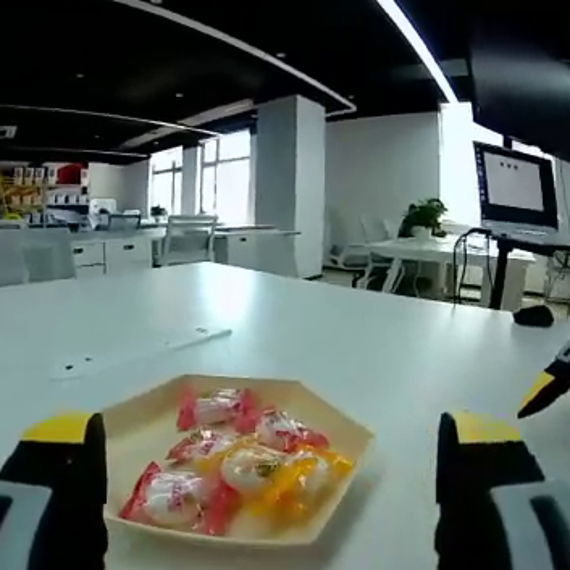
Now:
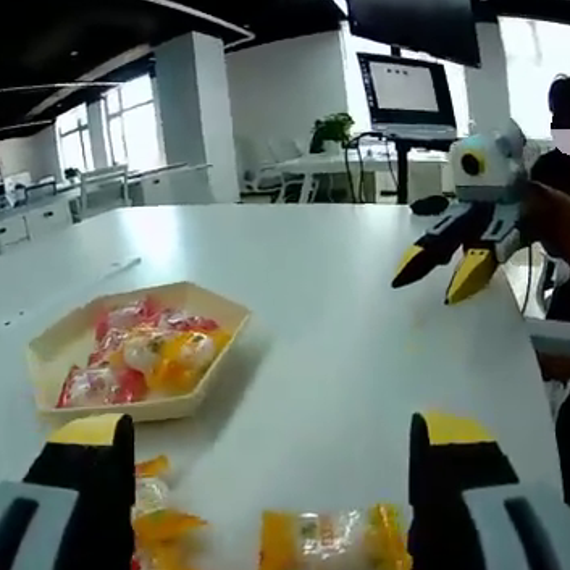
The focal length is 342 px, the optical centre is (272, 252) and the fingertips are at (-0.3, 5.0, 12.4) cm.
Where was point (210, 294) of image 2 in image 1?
[324, 404]
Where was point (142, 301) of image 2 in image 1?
[239, 393]
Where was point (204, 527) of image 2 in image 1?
out of view
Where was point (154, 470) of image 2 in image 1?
out of view
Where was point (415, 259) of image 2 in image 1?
[545, 388]
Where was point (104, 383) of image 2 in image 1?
[192, 498]
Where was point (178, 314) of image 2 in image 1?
[284, 420]
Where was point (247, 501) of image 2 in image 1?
out of view
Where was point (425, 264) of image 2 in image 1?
[550, 393]
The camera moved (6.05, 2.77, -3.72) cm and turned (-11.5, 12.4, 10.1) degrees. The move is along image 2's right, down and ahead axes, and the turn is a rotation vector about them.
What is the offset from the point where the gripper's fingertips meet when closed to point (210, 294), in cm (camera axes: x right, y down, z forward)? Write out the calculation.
Same point in image 1: (324, 404)
Lens distortion: too large to triangulate
Estimated depth ≈ 33.6 cm
Right of the camera = (x - centre x) · depth / focal length = (210 - 272) · 33.6 / 342 = -6.1 cm
Down from the camera = (y - centre y) · depth / focal length = (294 - 252) · 33.6 / 342 = 4.1 cm
Offset = (right, down, depth) - fingertips = (-6.1, 4.1, 33.6) - (-0.3, 5.0, 12.4) = (-5.8, -0.9, 21.2) cm
Between the fingers? no
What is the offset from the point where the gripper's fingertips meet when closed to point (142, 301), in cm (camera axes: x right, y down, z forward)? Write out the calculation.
Same point in image 1: (239, 393)
Lens distortion: too large to triangulate
Estimated depth ≈ 34.7 cm
Right of the camera ≈ -13.9 cm
Down from the camera ≈ 5.2 cm
Offset = (right, down, depth) - fingertips = (-13.9, 5.2, 34.7) - (-0.3, 5.0, 12.4) = (-13.6, 0.2, 22.3) cm
Between the fingers? no
